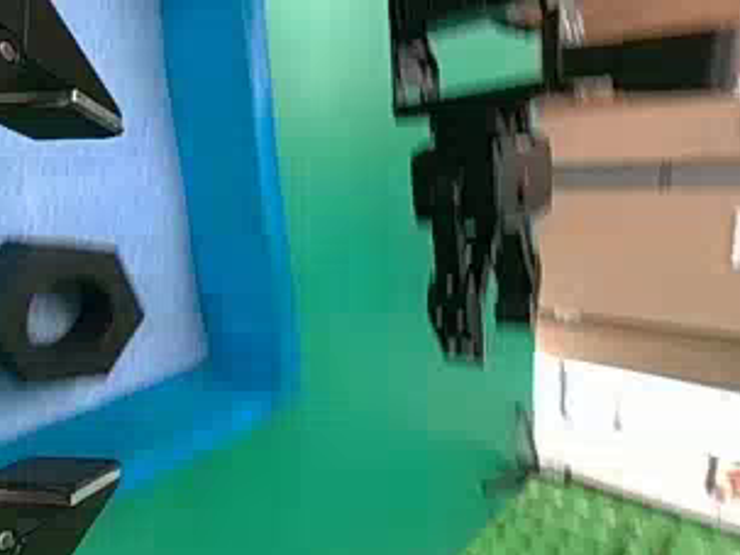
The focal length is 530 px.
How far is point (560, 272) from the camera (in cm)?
242.6
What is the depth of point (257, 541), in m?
0.549
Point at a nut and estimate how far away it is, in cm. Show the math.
Location: (91, 350)
Opposite edges: (45, 383), (54, 244)
Size in the image = √((54 - 45)² + (383 - 244)²) = 139 px
Physical size ≈ 9.0 cm
Distance from the camera = focal length × physical size / size in the image = 530 × 9.0 / 139 = 34.3 cm
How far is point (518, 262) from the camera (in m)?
0.355
